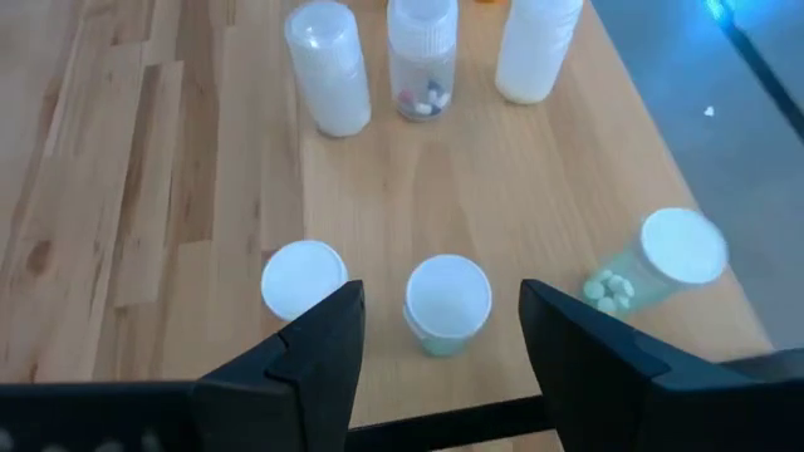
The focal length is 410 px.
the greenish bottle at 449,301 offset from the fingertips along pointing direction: 1 centimetre
